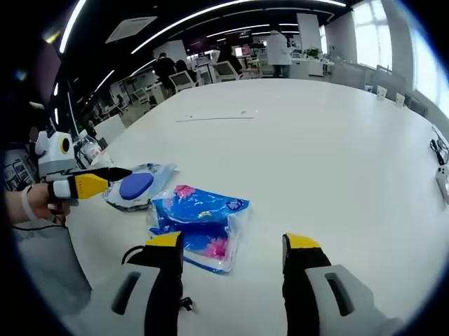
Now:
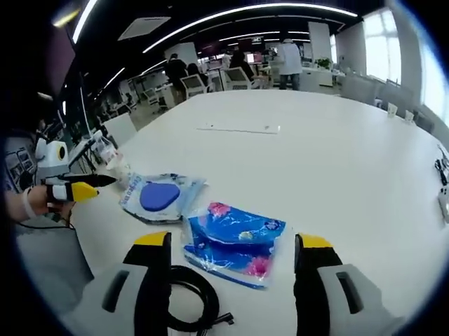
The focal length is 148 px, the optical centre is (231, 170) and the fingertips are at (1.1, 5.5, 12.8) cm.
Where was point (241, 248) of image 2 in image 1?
[199, 228]
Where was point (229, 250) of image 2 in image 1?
[189, 231]
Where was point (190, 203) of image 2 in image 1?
[160, 188]
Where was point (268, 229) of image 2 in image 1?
[229, 208]
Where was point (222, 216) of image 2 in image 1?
[187, 198]
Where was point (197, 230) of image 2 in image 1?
[161, 212]
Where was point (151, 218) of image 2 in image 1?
[126, 206]
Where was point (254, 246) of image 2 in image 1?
[210, 225]
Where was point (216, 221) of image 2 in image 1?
[181, 203]
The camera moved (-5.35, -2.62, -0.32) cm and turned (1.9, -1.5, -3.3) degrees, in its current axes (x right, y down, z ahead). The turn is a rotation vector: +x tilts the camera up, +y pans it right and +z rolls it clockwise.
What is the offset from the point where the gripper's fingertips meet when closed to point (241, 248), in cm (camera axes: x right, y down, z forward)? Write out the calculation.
Same point in image 1: (199, 228)
Lens distortion: too large to triangulate
Depth by eye ≈ 17.4 cm
Right of the camera ≈ 1.3 cm
Down from the camera ≈ 10.3 cm
From the fingertips = (right, down, depth) − fingertips = (1.3, 10.3, 17.4) − (1.1, 5.5, 12.8) = (0.2, 4.8, 4.6) cm
Between the fingers? no
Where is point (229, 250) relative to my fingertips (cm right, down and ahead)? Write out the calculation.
Same point in image 1: (189, 231)
Lens distortion: too large to triangulate
Depth by eye ≈ 18.2 cm
Right of the camera ≈ -0.4 cm
Down from the camera ≈ 11.1 cm
From the fingertips = (right, down, depth) − fingertips = (-0.4, 11.1, 18.2) − (1.1, 5.5, 12.8) = (-1.5, 5.6, 5.4) cm
Between the fingers? no
